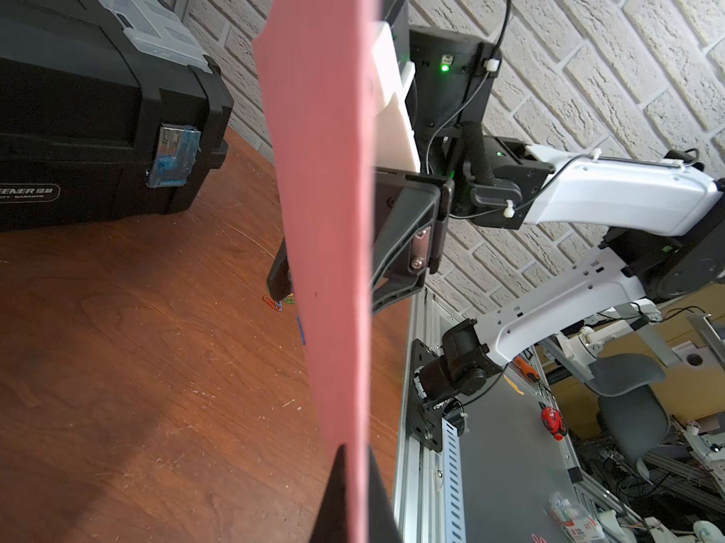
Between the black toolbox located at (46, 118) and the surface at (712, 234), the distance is 24 in.
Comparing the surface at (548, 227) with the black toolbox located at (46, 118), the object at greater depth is the surface at (548, 227).
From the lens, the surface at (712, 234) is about 12 in away.
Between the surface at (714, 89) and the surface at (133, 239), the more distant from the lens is the surface at (714, 89).
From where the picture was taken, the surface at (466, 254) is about 29 in away.
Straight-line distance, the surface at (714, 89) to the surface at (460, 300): 22 in.
